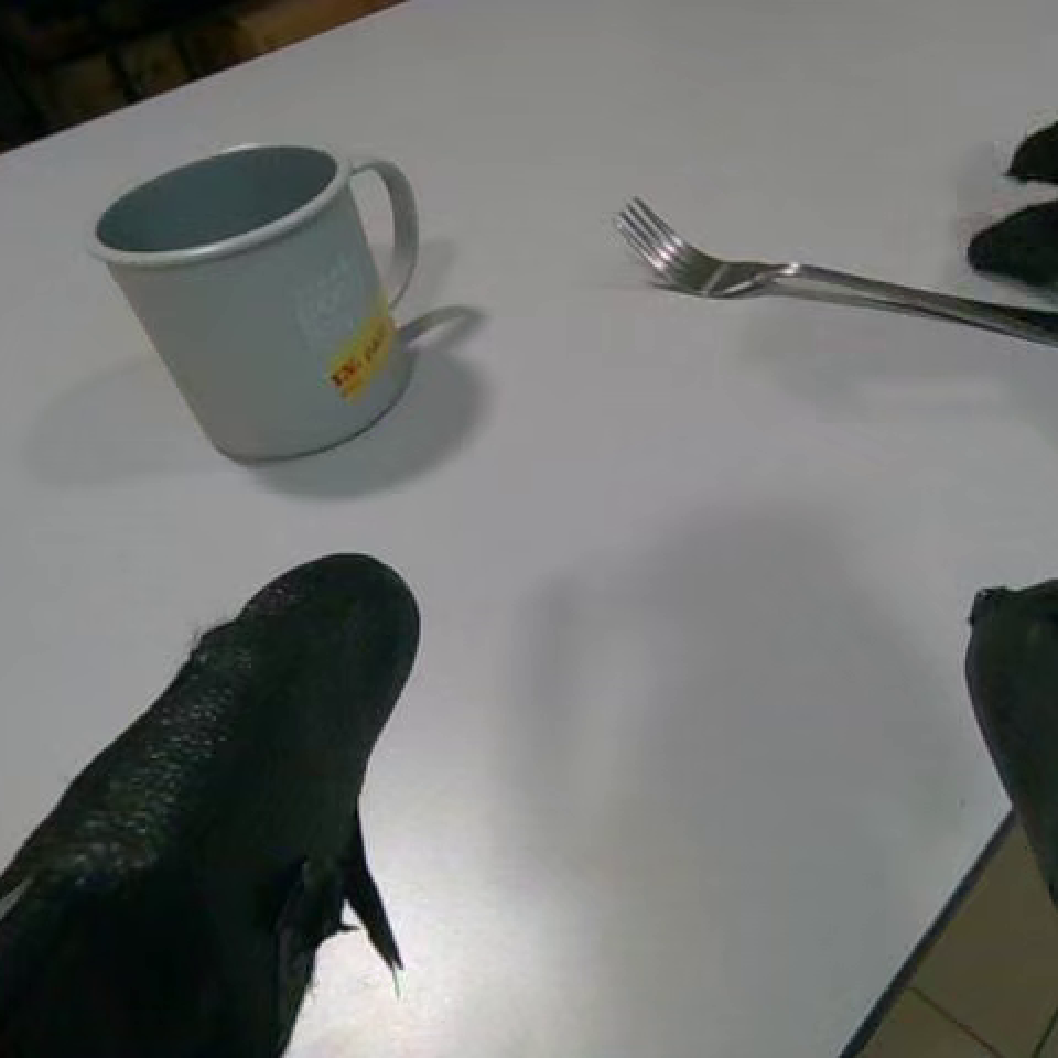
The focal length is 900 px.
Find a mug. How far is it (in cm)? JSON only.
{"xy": [263, 298], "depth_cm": 25.4}
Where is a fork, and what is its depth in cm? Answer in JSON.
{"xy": [869, 285], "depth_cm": 32.9}
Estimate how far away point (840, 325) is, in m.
0.319
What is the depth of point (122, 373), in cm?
35.0
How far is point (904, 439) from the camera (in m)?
0.274
